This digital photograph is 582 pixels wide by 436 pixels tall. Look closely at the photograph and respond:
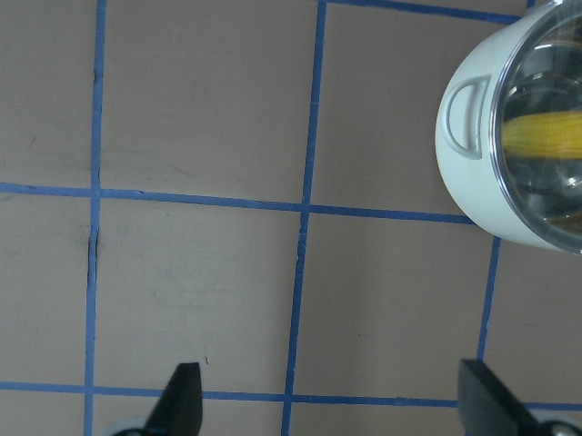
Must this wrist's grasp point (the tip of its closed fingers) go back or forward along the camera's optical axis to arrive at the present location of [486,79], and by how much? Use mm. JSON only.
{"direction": "forward", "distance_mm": 214}

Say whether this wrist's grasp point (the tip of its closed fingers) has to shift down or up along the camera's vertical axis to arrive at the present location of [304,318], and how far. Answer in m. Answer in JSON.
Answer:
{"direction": "down", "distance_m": 0.065}

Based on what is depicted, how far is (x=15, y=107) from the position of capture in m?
0.46

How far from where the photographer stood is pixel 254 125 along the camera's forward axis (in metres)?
0.48

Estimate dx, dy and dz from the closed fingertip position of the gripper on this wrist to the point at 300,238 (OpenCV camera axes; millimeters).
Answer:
(-5, -33, 340)

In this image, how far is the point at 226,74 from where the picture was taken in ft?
1.55

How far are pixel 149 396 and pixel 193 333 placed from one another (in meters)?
0.10

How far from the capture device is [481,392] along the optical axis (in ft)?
0.42

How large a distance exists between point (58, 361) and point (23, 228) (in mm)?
162

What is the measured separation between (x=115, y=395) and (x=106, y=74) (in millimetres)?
375

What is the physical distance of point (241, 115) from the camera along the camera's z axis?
47.8cm

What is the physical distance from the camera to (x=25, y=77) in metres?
0.46

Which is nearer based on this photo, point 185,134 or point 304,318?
point 185,134

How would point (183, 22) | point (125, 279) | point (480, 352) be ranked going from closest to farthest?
point (183, 22) → point (125, 279) → point (480, 352)

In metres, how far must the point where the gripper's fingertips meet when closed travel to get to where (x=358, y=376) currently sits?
0.40

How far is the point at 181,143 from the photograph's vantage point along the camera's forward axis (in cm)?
47.7

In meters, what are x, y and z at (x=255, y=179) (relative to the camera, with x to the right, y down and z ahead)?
(-0.045, -0.044, 0.488)

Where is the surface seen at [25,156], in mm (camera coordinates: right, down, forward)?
(-301, -68, 467)

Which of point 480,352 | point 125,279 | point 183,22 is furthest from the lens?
point 480,352

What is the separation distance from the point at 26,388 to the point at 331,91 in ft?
1.65

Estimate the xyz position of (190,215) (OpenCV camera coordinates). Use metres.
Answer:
(-0.121, -0.002, 0.488)

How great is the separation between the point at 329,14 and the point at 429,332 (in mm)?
398

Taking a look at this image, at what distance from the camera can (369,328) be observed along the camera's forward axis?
1.705 ft

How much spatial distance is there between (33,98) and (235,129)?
0.22 m

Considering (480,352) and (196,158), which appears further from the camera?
(480,352)

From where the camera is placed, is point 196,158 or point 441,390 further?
point 441,390

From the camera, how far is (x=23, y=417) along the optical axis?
50.2 cm
